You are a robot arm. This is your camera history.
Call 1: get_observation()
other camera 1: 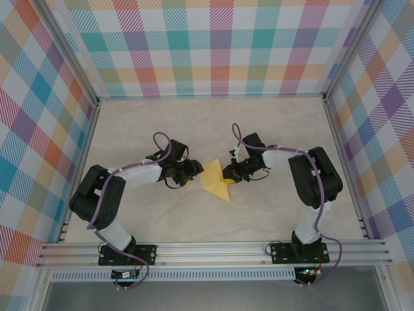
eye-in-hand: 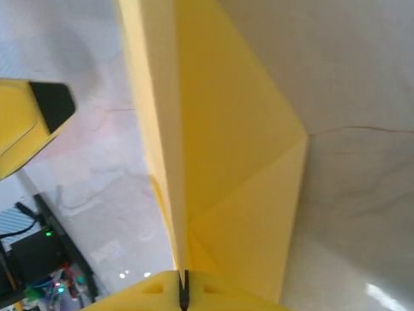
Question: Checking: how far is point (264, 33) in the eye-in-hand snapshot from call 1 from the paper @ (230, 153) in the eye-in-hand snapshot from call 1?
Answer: 0.036m

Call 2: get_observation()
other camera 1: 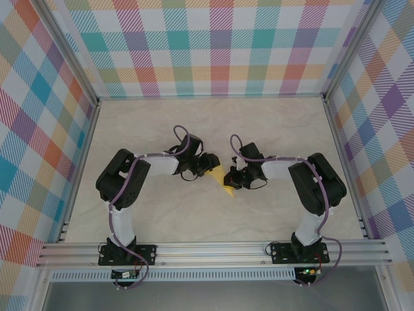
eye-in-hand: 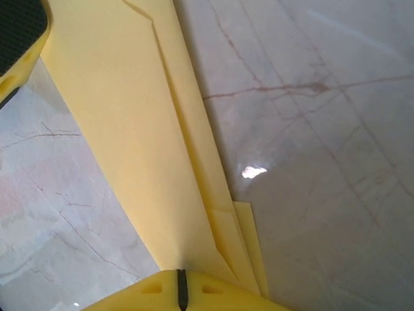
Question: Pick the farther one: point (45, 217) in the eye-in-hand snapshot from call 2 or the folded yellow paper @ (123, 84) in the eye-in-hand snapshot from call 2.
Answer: point (45, 217) in the eye-in-hand snapshot from call 2

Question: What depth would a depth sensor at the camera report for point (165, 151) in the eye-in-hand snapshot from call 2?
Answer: 0.078m

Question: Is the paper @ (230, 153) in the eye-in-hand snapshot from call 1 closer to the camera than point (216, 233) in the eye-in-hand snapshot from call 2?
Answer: nope

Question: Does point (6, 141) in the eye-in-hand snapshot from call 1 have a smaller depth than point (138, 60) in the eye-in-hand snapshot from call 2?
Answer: nope

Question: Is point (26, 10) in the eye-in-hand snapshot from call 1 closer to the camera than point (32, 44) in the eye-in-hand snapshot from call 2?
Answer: nope

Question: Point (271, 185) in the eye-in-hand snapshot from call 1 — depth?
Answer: 0.100m

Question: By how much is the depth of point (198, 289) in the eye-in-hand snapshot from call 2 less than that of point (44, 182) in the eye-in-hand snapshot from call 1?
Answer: 0.353m

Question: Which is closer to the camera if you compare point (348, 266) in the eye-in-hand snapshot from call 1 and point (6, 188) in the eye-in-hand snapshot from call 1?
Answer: point (348, 266) in the eye-in-hand snapshot from call 1

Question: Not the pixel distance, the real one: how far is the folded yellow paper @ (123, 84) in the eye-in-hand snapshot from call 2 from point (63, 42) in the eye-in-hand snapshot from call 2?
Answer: 0.026m

